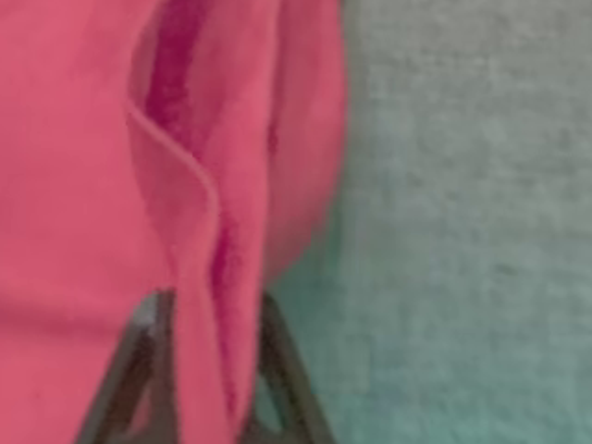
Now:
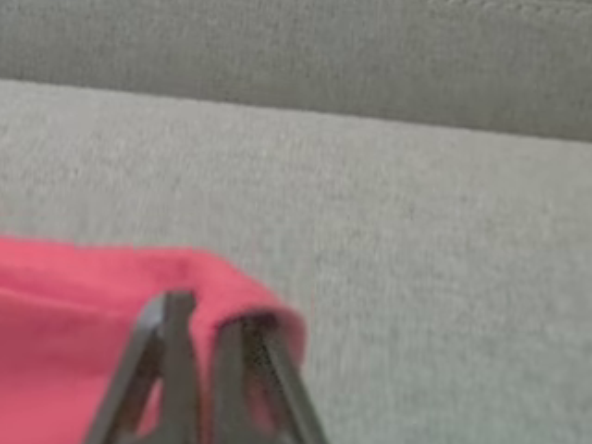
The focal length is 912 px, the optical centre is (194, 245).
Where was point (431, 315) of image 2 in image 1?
out of view
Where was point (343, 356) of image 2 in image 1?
out of view
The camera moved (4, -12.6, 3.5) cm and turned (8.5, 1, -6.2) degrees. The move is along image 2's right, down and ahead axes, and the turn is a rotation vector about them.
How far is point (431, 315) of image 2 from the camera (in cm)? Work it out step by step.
Same point in image 1: out of view, so can't triangulate
Estimated depth ≈ 19.2 cm
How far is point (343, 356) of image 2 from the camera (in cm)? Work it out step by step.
Same point in image 1: out of view, so can't triangulate
Estimated depth ≈ 18.4 cm
